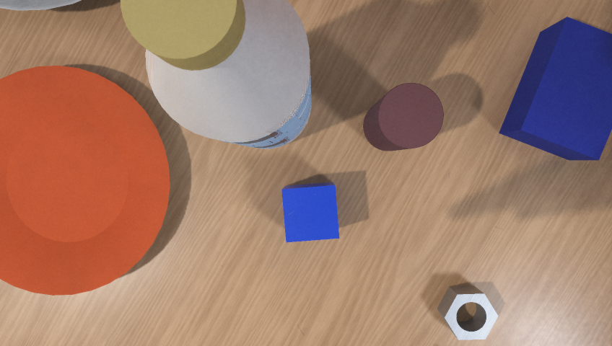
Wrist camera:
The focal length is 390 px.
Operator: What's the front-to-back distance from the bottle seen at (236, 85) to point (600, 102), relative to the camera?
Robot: approximately 12.1 cm
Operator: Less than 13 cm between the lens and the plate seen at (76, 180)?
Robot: no
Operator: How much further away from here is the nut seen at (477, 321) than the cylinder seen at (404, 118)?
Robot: approximately 6.1 cm
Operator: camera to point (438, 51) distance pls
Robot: approximately 28.2 cm
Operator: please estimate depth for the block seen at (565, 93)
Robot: approximately 25.1 cm
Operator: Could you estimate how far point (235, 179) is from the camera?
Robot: approximately 28.8 cm
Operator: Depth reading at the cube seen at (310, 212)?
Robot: approximately 25.3 cm
